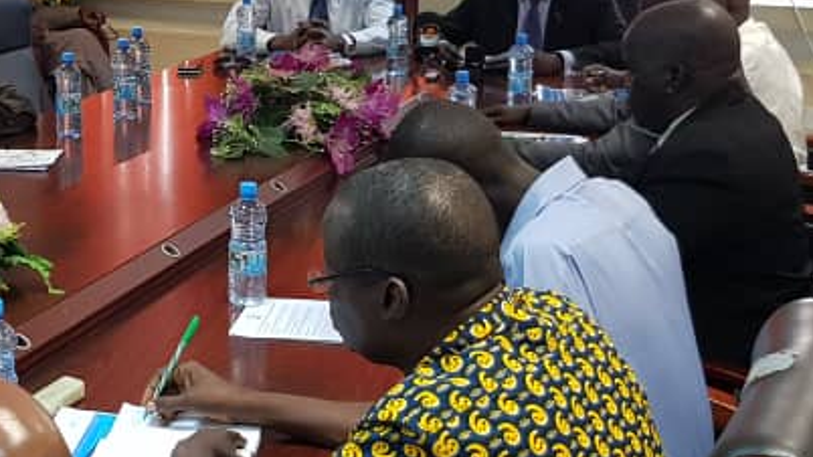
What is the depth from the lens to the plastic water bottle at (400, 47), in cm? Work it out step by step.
Edges: (398, 4), (398, 92)
True size across the line of sight: about 28.7 cm
Size in the image = 92 - 4 = 88 px
Focal length: about 1420 px
Depth = focal length * true size / size in the image = 1420 * 28.7 / 88 = 463.1 cm
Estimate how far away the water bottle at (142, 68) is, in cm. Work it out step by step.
Edges: (139, 26), (149, 108)
True size across the line of sight: about 23.8 cm
Size in the image = sqrt((149 - 139)^2 + (108 - 26)^2) = 83 px
Depth = focal length * true size / size in the image = 1420 * 23.8 / 83 = 407.2 cm
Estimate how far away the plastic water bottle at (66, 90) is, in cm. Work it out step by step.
Edges: (65, 50), (70, 142)
True size across the line of sight: about 23.4 cm
Size in the image = sqrt((70 - 65)^2 + (142 - 50)^2) = 92 px
Depth = focal length * true size / size in the image = 1420 * 23.4 / 92 = 361.2 cm
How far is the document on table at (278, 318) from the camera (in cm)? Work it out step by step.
Edges: (229, 329), (340, 335)
True size across the line of sight: about 18.1 cm
Size in the image = sqrt((340 - 229)^2 + (335 - 329)^2) = 111 px
Depth = focal length * true size / size in the image = 1420 * 18.1 / 111 = 231.5 cm
